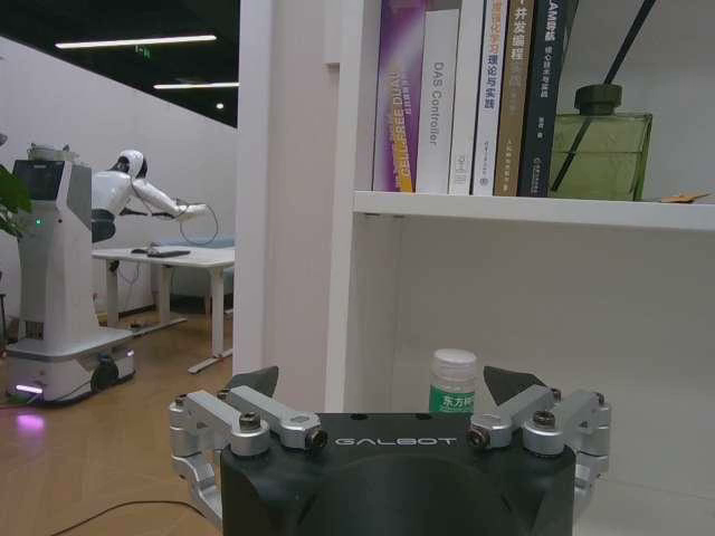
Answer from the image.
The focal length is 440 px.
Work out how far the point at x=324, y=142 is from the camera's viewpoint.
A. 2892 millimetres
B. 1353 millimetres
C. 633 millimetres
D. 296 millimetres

C.

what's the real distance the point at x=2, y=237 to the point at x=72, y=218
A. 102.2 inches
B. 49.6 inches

B.

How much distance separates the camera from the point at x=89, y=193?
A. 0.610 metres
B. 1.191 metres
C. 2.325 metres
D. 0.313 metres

C.

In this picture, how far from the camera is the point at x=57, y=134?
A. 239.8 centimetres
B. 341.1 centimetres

B.

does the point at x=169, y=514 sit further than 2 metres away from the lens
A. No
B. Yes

A.

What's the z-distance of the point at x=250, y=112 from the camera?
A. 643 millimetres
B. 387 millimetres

A.

